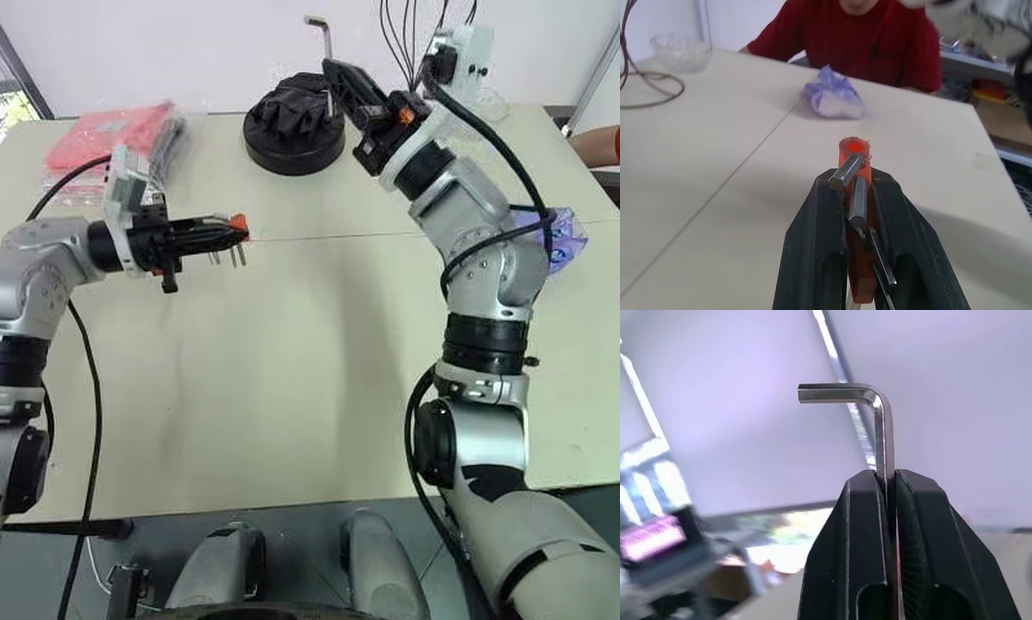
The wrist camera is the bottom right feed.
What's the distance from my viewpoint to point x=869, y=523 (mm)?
Approximately 71 mm
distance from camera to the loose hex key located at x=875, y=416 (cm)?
Approximately 9.7 cm
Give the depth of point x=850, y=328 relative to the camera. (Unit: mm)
Approximately 887 mm
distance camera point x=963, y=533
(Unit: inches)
Approximately 2.7 in
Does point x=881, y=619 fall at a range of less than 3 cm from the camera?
Nope
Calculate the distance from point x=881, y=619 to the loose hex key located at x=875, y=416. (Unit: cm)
Approximately 5.3 cm
